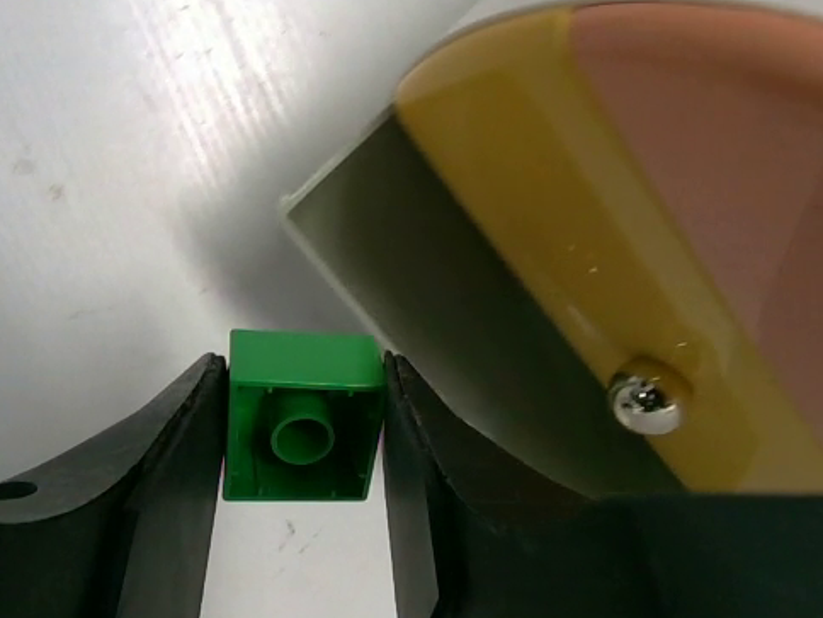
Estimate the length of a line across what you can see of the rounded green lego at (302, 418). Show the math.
True span: about 1.5 cm
Edge pixels: (302, 392), (302, 465)
Span in pixels = 465 - 392 = 73 px
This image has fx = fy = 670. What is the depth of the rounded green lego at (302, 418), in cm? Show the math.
Distance = focal length * true span / span in pixels = 670 * 1.5 / 73 = 13.8 cm
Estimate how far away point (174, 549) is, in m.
0.094
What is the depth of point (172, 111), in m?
0.276
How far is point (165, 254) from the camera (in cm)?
28.2
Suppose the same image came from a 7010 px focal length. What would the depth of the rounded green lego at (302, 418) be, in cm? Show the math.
Distance = focal length * true span / span in pixels = 7010 * 1.5 / 73 = 144.0 cm
